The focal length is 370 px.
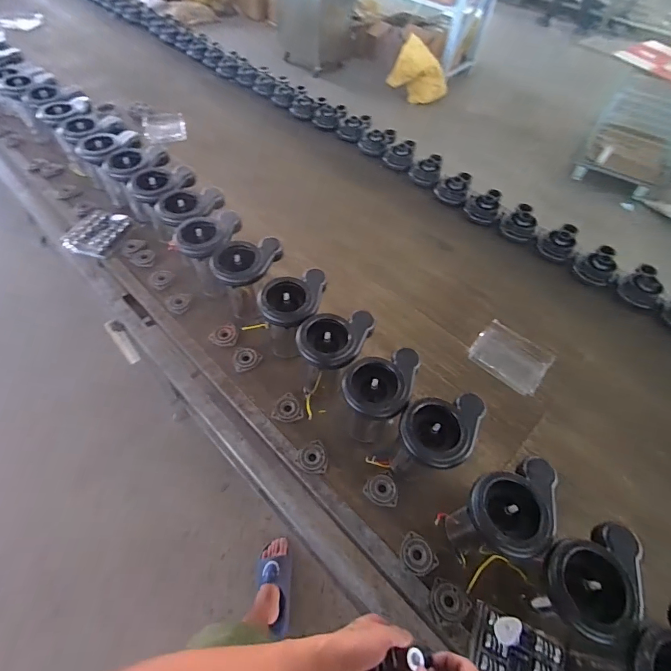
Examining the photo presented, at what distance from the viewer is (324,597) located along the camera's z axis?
134.1cm

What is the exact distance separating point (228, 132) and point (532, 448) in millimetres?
1332

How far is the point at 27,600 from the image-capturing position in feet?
4.398

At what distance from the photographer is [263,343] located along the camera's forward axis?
0.913 metres

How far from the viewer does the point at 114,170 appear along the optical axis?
1058 mm

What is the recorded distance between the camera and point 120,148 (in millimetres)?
1079

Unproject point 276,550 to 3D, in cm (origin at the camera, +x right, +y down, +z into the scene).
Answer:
(-22.0, 80.7, 139.8)

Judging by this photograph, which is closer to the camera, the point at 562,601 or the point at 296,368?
the point at 562,601

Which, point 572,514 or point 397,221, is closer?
point 572,514

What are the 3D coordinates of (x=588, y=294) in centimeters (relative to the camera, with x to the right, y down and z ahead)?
(87.8, -14.4, 129.4)

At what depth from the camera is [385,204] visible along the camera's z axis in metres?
1.326

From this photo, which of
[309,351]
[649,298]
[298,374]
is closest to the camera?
[309,351]

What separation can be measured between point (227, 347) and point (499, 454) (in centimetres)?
68.1

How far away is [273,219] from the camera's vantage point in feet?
4.542

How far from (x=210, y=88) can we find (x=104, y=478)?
1.817 meters

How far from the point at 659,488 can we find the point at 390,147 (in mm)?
1377

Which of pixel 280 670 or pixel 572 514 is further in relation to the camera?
pixel 572 514

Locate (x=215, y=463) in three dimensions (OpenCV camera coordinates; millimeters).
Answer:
(-490, 522, 1521)

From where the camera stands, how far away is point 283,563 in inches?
54.48

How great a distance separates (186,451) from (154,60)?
2.088 m

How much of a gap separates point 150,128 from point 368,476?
1.569 metres

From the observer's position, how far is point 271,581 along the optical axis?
129.6cm

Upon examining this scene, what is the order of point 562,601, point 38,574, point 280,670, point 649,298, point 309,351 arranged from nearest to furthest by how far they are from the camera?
point 280,670 < point 562,601 < point 309,351 < point 649,298 < point 38,574
